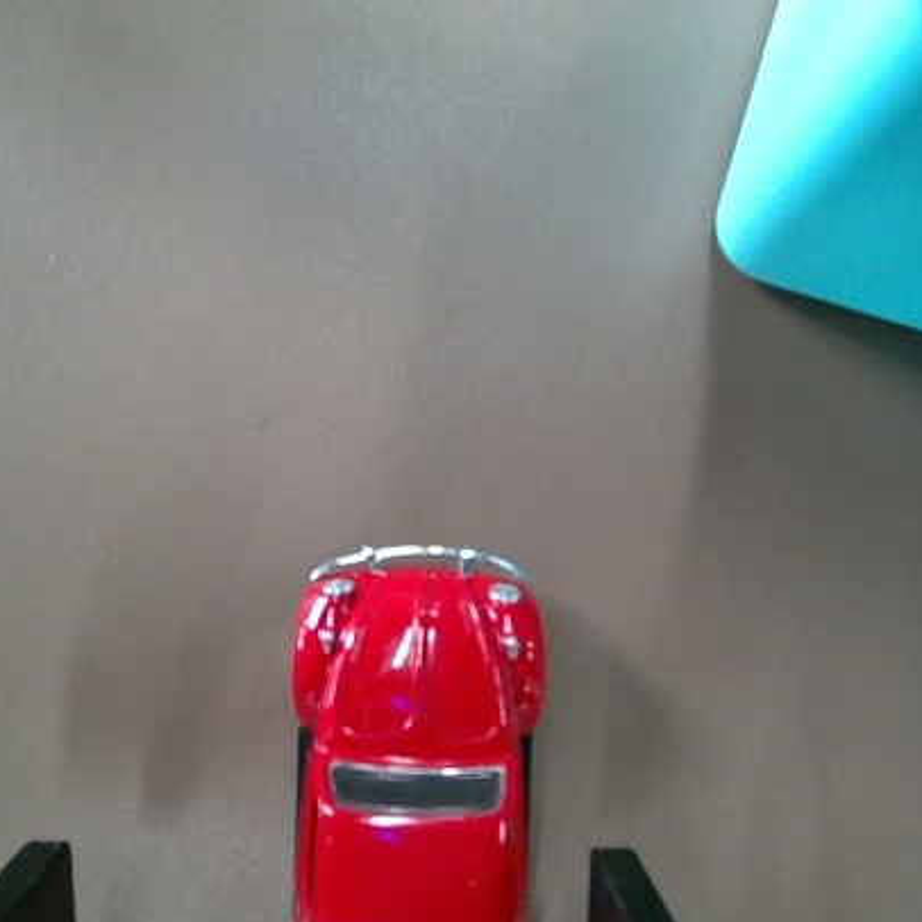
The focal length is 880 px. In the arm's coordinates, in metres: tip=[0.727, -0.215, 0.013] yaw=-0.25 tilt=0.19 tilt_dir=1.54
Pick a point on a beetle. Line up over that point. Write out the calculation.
Beetle: at (414, 832)
Spot straight below the gripper: (338, 868)
Error right in the picture ≈ 0.014 m
Error up in the picture ≈ 0.010 m
Picture right, in the arm's axes = (cos(yaw), sin(yaw)) = (cos(-0.25), sin(-0.25)) = (0.969, -0.247)
Picture up, in the arm's axes = (-sin(yaw), cos(yaw)) = (0.247, 0.969)
Move = error right × picture right + error up × picture up = 0.014 × (0.969, -0.247) + 0.010 × (0.247, 0.969) = (0.016, 0.006) m
Target = tip + move = (0.727, -0.215) + (0.016, 0.006) = (0.743, -0.209) m
Length of the move = √(0.016² + 0.006²) = 0.017 m
Lined up already (within 0.02 m)? 0.017 < 0.02, so yes
